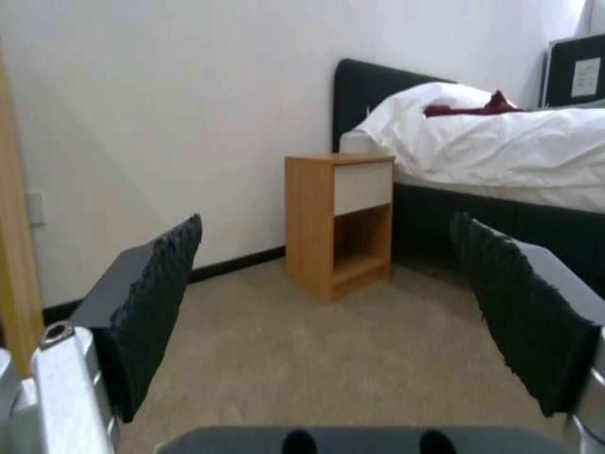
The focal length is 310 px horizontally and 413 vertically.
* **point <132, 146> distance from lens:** 1.189 meters
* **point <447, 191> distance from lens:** 1.262 meters
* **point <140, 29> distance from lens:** 1.153 meters
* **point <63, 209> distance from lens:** 1.083 meters
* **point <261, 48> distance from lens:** 1.459 meters
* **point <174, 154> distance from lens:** 1.288 meters
